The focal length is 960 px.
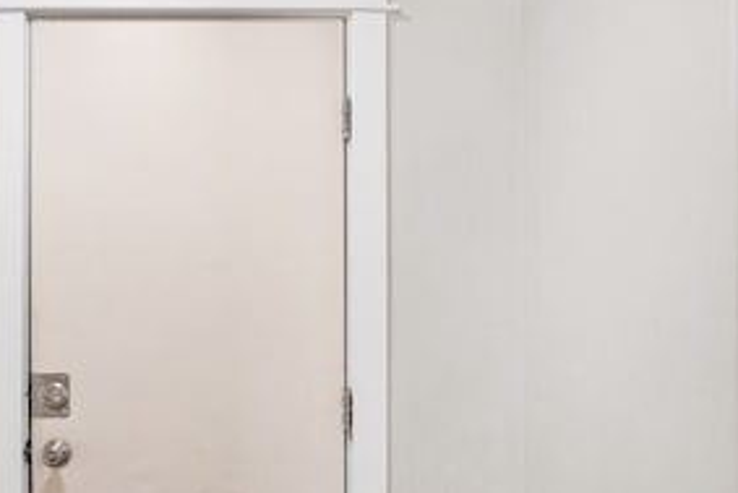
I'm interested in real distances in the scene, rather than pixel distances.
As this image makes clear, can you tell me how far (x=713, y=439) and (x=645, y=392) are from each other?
0.24m

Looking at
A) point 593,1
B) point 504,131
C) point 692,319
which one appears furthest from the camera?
point 504,131

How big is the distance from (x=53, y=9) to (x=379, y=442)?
1.35 metres

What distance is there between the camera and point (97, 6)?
2376 millimetres

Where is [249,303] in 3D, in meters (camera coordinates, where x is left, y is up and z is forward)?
(0.30, -0.14, 2.40)

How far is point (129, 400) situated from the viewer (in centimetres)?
233

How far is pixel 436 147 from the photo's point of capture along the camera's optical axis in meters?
2.50

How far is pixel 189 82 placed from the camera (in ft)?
7.95

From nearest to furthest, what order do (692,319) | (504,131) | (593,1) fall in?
1. (692,319)
2. (593,1)
3. (504,131)

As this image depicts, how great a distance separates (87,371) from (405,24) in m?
1.18

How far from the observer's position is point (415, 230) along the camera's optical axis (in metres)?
2.47

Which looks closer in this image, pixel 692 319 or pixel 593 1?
pixel 692 319

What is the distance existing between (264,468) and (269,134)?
84 cm

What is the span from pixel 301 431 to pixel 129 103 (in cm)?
93

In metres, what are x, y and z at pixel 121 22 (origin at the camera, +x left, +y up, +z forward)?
(0.63, 0.56, 2.42)

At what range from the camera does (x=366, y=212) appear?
244cm

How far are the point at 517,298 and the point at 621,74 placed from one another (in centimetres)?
70

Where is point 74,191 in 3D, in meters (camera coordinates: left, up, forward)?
(0.74, 0.14, 2.35)

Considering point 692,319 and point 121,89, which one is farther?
point 121,89

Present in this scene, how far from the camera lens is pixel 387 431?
95.0 inches

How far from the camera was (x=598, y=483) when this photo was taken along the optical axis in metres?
2.01

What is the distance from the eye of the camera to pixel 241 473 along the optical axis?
236 cm

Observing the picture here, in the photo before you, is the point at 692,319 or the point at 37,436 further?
the point at 37,436
